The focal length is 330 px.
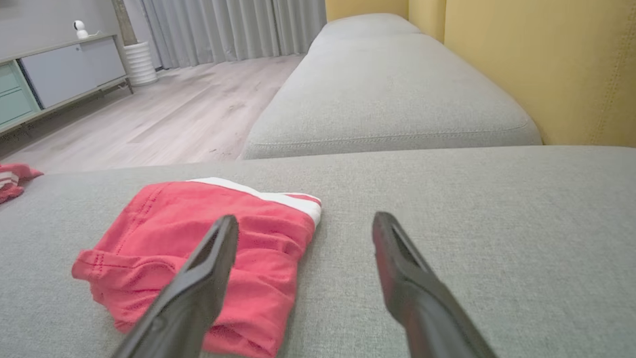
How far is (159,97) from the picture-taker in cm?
262.3

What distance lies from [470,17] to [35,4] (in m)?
2.928

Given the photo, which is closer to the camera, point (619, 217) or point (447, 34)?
point (619, 217)

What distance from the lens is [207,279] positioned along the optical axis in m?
0.081

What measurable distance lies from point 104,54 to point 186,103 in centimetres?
88.0

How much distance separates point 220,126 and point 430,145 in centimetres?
142.6

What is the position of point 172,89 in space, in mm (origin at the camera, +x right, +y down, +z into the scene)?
(-1254, -774, 2849)

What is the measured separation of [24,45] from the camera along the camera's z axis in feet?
7.336

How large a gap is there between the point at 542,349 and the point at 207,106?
2.282m

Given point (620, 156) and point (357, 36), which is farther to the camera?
point (357, 36)

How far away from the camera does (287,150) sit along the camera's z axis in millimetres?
625

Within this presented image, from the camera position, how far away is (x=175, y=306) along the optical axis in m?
0.072

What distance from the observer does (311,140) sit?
24.52 inches

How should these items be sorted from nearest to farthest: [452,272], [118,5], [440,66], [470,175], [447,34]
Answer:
[452,272], [470,175], [440,66], [447,34], [118,5]

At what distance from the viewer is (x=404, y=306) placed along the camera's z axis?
81 mm

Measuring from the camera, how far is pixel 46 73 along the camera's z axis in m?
2.039

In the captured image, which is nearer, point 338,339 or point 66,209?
point 338,339

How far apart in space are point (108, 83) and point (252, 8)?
65.83 inches

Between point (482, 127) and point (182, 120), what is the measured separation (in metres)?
1.819

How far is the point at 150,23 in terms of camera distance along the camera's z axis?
11.968 feet

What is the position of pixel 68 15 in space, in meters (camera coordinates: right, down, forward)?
(-2.013, -1.324, 2.605)

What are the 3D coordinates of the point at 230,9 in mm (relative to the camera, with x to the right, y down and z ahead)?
(-919, -1764, 3516)

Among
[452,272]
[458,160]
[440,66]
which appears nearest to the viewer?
[452,272]
